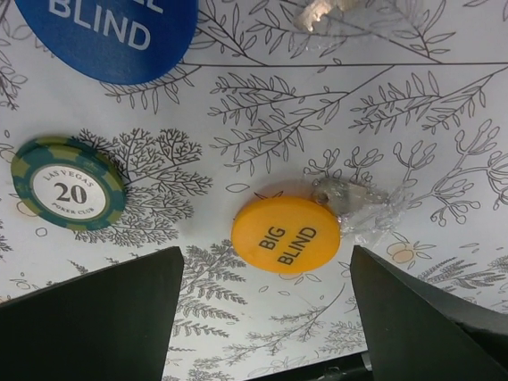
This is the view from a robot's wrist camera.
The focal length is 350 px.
the orange disc seen at <284, 235> - width - 48 mm
the orange disc seen at <284, 235> vs the blue SMALL BLIND disc seen at <107, 26> nearer - The blue SMALL BLIND disc
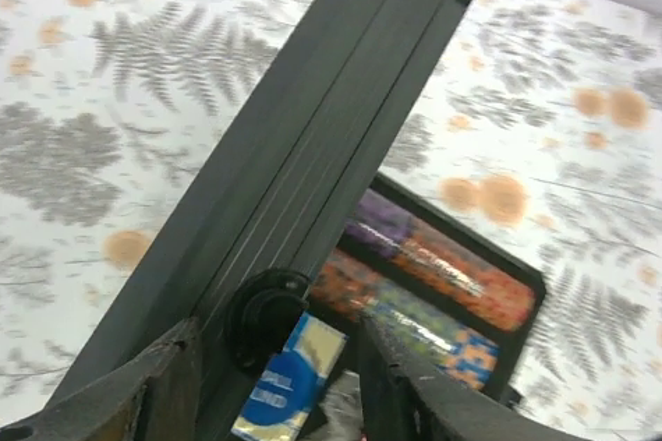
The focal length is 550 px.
the round black knob seen at <271, 310> - width - 20 mm
